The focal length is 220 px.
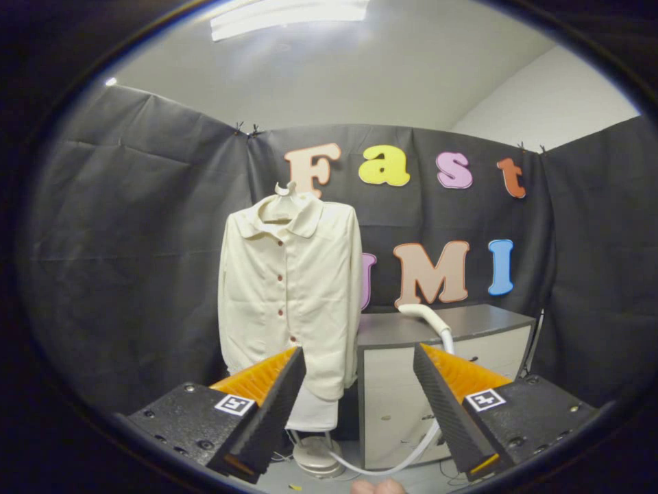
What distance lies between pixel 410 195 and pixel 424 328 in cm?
66.6

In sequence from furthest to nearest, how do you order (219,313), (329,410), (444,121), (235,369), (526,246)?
(444,121)
(526,246)
(219,313)
(235,369)
(329,410)

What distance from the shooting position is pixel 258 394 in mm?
85

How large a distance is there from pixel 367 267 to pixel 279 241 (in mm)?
455

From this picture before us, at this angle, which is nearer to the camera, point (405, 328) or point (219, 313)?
point (405, 328)

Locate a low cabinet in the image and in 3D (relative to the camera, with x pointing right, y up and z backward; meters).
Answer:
(467, 322), at (0.383, -0.246, -0.510)

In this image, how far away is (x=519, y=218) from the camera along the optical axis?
2.774ft

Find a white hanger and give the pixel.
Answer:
[282, 191]

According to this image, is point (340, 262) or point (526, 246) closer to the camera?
point (340, 262)

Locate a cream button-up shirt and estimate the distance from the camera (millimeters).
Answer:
(290,289), 559 millimeters

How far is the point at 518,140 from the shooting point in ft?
3.228

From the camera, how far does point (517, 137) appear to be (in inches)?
39.06

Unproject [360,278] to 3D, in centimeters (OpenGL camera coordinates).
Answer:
(8.2, -9.3, -57.7)

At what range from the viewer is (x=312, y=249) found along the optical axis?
57.1 centimetres

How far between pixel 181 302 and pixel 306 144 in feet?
3.134

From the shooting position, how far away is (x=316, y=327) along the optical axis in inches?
20.60

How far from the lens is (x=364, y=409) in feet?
1.488

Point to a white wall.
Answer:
(550, 96)

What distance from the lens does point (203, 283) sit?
0.710 m

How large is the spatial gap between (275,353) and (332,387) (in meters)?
0.177

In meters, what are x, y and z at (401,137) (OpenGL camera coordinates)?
(0.344, 0.644, -0.970)

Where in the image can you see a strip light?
[290, 10]
